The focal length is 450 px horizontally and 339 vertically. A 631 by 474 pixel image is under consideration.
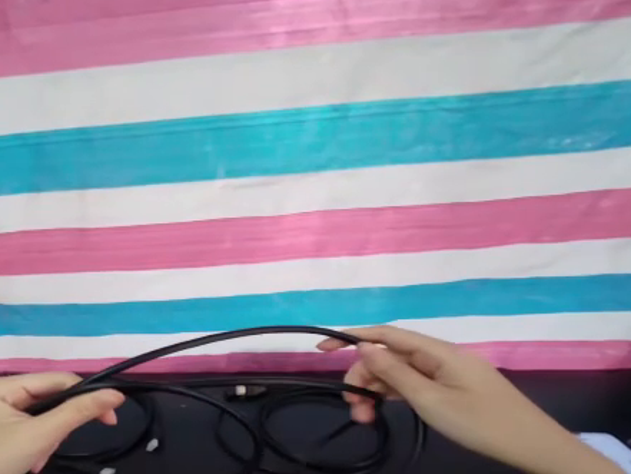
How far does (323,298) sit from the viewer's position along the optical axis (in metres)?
0.583

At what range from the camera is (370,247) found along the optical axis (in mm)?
561

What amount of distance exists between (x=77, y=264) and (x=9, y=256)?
82mm

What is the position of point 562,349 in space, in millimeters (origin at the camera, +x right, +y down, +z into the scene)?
(330, 213, 725)

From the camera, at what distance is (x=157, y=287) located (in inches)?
20.70

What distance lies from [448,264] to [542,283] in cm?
14.9

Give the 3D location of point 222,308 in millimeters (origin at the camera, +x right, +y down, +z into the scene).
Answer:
(-113, 115, 566)

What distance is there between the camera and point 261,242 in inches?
20.83

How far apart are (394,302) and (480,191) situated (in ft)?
0.591

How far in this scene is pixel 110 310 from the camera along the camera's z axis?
53.2 cm

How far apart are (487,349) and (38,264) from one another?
2.050ft

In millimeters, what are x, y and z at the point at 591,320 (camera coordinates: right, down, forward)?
(350, 157, 717)

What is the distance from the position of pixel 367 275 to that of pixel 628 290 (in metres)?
0.334

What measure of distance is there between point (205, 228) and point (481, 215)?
300 millimetres

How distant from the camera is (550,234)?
62.5cm

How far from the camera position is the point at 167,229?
0.500 metres

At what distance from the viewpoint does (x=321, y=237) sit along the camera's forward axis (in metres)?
0.541

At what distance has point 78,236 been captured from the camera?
0.480 m
